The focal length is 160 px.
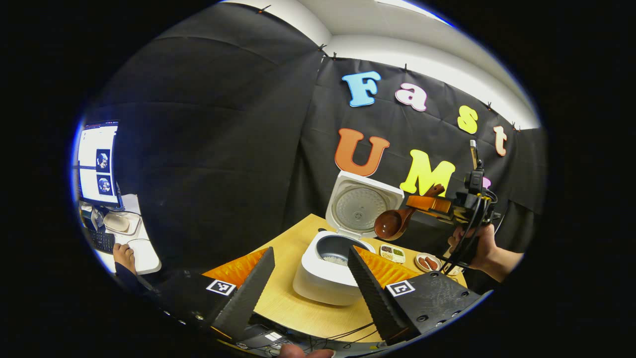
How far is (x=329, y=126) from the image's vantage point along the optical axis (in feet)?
2.991

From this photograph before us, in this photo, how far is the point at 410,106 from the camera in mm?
750

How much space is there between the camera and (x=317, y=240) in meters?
0.465

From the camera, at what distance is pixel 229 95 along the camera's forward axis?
1.675ft

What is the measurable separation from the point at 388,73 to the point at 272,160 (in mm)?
1015

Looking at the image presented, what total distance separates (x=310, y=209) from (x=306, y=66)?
1.056m

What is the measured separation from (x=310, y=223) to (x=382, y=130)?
728 mm

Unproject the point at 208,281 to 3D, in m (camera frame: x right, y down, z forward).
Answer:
(-0.066, 0.070, 0.060)

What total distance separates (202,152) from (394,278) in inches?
28.21

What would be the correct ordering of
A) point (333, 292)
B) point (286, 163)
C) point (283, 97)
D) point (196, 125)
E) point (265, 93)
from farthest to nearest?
point (286, 163) > point (283, 97) > point (265, 93) > point (196, 125) > point (333, 292)

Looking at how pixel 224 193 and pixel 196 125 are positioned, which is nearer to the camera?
pixel 196 125

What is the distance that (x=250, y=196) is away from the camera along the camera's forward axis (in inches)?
31.17

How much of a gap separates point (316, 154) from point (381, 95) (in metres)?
0.612

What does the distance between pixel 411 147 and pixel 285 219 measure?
95.7 cm

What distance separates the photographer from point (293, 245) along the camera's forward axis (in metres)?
0.586

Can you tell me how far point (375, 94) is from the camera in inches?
31.99

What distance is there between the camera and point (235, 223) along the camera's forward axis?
2.473ft

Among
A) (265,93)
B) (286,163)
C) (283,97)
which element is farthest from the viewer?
(286,163)

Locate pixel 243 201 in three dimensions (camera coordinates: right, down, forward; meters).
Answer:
(-0.381, 0.125, 0.766)

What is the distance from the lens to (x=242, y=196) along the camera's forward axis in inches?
29.50

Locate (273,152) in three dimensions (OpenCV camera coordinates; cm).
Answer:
(-23.2, -17.2, 81.9)

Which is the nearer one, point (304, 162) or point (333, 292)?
point (333, 292)

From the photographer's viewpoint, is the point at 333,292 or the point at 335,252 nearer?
the point at 333,292
